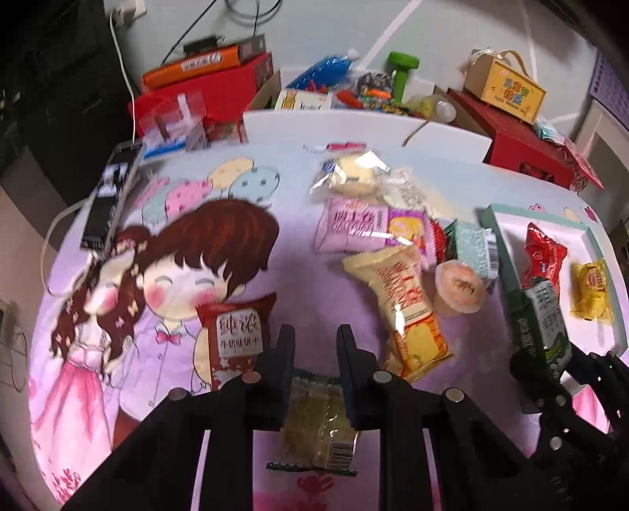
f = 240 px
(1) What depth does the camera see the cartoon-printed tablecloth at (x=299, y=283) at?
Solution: It's roughly 20 cm from the lens.
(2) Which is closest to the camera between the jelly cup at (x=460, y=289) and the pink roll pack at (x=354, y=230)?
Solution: That's the jelly cup.
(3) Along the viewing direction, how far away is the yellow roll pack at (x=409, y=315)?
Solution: The camera is 14 cm from the yellow roll pack at (x=409, y=315).
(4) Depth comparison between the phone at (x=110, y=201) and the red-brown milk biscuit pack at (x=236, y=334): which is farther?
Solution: It's the phone.
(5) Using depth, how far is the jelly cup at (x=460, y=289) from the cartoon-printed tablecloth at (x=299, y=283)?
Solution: Around 13 cm.
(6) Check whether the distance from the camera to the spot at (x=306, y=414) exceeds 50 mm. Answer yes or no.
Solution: Yes.
